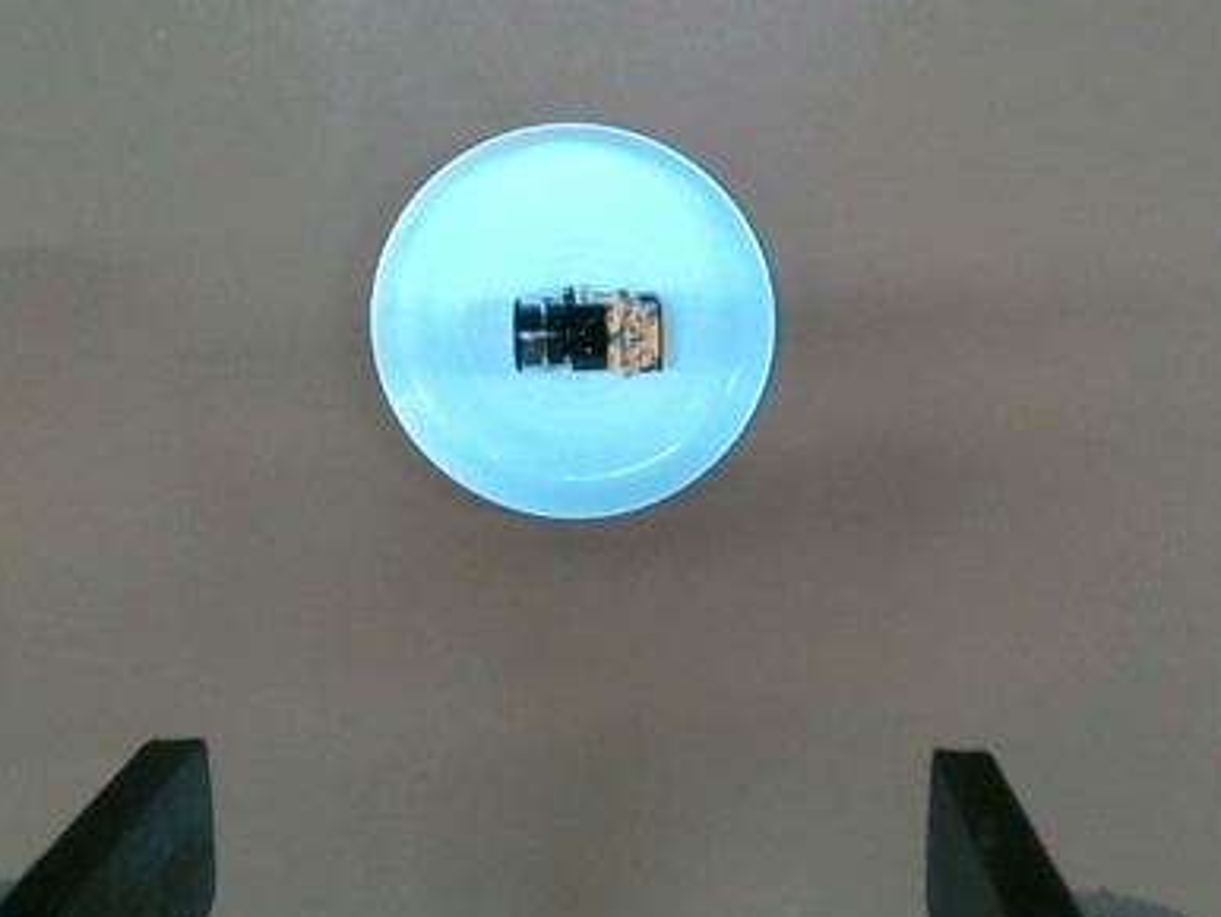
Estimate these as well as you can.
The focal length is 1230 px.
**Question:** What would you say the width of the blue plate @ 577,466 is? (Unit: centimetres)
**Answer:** 18.6 centimetres

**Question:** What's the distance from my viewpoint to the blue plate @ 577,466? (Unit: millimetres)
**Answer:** 595 millimetres

